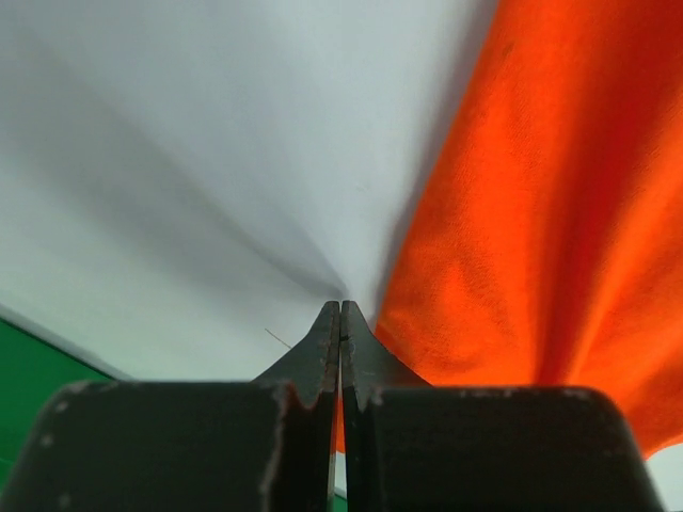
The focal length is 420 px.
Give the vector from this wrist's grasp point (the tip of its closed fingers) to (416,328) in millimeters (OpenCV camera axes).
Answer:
(28, 7, 5)

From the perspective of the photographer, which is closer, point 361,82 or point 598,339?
point 361,82

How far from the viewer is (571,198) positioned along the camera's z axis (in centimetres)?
11.2

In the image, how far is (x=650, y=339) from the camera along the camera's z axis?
14.0 centimetres

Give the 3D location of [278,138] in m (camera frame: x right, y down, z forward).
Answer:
(-0.019, -0.033, 0.114)

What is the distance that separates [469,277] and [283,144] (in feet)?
0.23

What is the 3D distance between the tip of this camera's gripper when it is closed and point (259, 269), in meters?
0.03

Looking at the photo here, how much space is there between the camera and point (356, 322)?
0.12 metres

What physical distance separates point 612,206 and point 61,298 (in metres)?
0.20

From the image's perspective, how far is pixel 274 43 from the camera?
9.7cm

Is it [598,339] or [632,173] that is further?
[598,339]

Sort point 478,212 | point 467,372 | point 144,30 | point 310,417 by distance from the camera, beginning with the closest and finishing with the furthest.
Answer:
point 310,417 → point 144,30 → point 478,212 → point 467,372

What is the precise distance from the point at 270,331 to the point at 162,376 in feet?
0.25

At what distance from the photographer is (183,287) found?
16.1cm

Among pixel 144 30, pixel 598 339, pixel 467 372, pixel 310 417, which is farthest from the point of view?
pixel 467 372

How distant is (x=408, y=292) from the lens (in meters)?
0.14

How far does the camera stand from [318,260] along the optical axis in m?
0.15

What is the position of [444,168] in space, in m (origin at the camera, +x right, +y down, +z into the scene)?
(0.026, -0.025, 0.112)

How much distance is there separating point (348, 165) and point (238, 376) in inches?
5.18

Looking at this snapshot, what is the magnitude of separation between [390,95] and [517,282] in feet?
0.24

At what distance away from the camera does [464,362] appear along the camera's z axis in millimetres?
163

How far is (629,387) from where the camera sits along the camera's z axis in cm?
16.3

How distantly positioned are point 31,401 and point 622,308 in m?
0.22

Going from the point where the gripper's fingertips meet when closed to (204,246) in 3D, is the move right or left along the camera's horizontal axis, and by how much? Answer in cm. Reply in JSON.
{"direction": "left", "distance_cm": 4.8}

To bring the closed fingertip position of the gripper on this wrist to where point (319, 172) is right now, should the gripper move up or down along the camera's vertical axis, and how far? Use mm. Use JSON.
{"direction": "up", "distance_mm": 43}

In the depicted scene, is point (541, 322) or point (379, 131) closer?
point (379, 131)

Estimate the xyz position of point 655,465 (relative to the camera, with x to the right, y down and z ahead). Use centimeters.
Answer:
(17.4, 11.6, 23.3)
